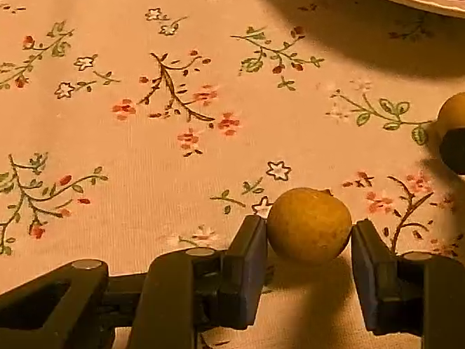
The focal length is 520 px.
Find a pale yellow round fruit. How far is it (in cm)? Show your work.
Location: (309, 221)
Edge pixels: (299, 263), (317, 190)
Size in pixels = √((317 - 299)² + (263 - 190)²) = 75 px
Actual size ≈ 2.0 cm
Depth = focal length × actual size / size in pixels = 520 × 2.0 / 75 = 13.9 cm
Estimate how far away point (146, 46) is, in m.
0.204
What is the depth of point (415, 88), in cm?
20.2
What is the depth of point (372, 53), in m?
0.213
